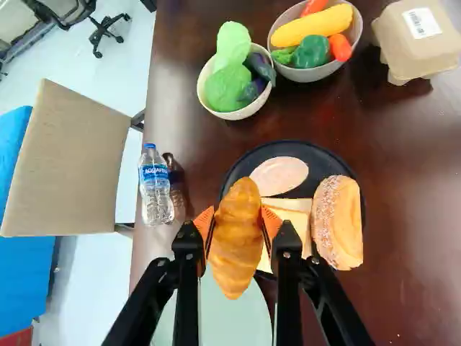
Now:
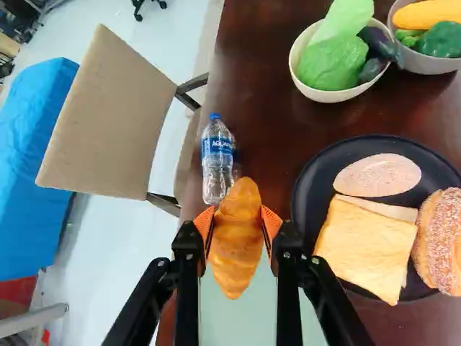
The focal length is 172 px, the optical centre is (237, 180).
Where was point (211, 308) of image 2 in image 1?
[166, 321]
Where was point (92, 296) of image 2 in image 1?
[90, 337]
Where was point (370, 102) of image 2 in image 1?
[272, 113]
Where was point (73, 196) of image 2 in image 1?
[58, 240]
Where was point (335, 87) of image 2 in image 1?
[232, 109]
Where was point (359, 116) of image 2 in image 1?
[265, 126]
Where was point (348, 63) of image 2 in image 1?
[235, 87]
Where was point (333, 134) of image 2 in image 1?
[248, 145]
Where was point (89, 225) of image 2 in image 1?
[76, 265]
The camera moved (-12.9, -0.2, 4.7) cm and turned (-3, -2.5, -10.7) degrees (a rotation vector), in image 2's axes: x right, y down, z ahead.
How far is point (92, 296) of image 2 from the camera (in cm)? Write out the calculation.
In image 1: (90, 337)
Lens distortion: too large to triangulate
Depth by eye ≈ 134.6 cm
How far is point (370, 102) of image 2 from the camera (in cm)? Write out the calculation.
In image 1: (272, 113)
Lens distortion: small
Corrected for the turn = (272, 113) rotated by (3, 2.5, 10.7) degrees = (294, 110)
Parallax in x = 294 − 370 = -76 px
Pixels from centre = 294 − 237 = 57 px
Depth = (focal length × move right − pixels from centre × move ahead) / parallax = (172 × (-12.9) − 57 × 4.7) / (-76) = (-2218.8 − 267.9) / (-76) = -2486.7 / (-76) = 32.7 cm
